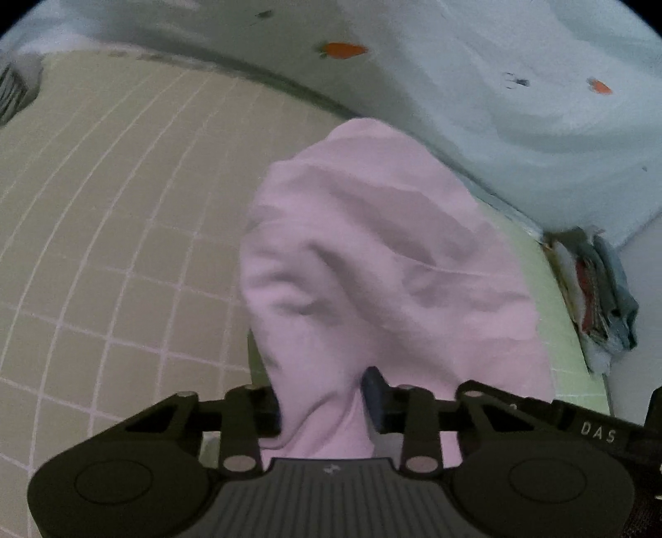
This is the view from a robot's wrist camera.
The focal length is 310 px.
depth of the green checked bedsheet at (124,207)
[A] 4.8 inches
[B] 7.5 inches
B
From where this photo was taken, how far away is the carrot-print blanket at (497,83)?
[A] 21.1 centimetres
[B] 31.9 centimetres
B
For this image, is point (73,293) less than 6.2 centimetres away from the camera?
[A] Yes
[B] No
B
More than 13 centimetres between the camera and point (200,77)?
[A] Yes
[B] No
A
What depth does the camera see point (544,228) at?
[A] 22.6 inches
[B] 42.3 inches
A
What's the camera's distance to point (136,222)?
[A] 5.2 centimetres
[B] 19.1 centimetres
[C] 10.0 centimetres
B
